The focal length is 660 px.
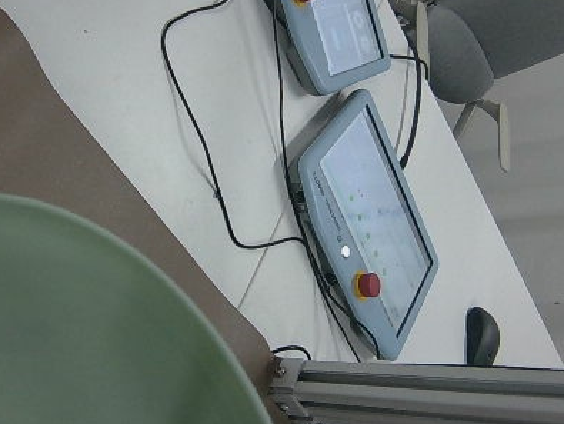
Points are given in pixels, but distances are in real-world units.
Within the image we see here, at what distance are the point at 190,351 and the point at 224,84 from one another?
541 millimetres

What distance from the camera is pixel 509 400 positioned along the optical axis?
41.9cm

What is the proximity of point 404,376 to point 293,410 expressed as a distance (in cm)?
9.6

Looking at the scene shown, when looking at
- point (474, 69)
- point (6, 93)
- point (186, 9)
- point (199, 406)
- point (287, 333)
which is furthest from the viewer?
point (474, 69)

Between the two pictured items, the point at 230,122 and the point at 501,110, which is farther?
the point at 501,110

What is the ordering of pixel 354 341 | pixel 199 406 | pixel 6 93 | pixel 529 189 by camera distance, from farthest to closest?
pixel 529 189 > pixel 354 341 > pixel 6 93 > pixel 199 406

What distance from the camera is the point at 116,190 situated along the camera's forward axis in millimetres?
418

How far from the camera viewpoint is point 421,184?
3.529 ft

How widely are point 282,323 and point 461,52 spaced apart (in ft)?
3.97

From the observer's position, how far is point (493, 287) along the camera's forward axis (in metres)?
1.28

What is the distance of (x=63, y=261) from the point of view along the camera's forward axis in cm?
17.8

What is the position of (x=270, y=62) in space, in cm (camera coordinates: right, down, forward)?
(-1.3, -17.4, 76.3)

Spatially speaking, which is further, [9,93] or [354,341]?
[354,341]

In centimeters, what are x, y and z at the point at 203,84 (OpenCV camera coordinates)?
(-7.9, -12.8, 66.0)

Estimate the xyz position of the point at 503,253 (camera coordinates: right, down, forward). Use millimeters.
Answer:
(434, 80, 1351)

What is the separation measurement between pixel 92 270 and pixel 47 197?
21.5 cm

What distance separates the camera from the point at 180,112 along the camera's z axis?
62.8 cm

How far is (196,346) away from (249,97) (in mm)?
569

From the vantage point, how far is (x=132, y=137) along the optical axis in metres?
0.57

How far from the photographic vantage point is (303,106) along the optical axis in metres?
0.81

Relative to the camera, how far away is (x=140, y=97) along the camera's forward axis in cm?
58.8

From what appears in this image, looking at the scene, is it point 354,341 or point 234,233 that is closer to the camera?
point 234,233

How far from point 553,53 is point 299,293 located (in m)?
1.31
